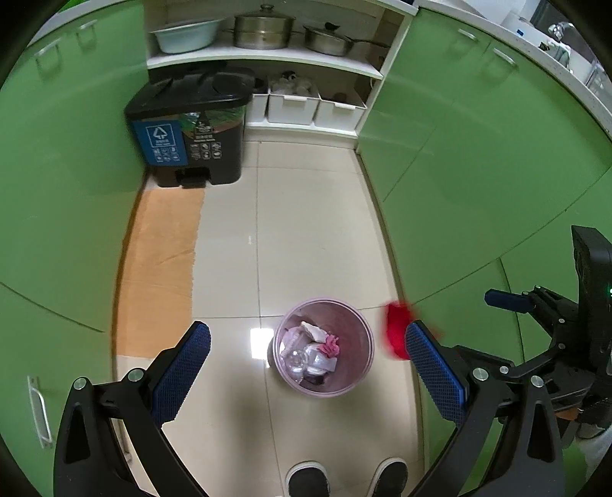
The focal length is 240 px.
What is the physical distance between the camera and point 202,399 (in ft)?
1.679

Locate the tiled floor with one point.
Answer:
(306, 237)

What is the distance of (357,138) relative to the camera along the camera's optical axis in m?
0.991

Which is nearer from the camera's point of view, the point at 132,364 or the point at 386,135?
the point at 132,364

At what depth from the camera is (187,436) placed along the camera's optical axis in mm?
450

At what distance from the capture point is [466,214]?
0.453 meters

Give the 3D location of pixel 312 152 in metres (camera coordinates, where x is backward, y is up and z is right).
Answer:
(-0.987, 0.480, 0.020)

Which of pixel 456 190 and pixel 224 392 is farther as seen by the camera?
pixel 224 392

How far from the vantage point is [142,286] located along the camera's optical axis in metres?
0.601

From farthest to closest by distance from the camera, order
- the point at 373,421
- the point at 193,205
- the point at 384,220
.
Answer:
the point at 384,220
the point at 193,205
the point at 373,421

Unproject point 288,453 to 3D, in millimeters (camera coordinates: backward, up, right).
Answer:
(-487, -539, -56)

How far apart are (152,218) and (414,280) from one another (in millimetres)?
909

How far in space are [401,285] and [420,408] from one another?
44.2cm

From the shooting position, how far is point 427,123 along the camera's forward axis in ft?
1.763

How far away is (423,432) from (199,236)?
984mm

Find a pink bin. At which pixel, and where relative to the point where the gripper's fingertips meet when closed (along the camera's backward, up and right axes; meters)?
(323,348), offset (-0.460, -0.201, 0.041)

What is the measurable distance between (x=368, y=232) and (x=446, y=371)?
32.20 inches

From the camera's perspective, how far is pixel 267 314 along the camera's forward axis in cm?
65.6

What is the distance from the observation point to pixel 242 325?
24.70 inches
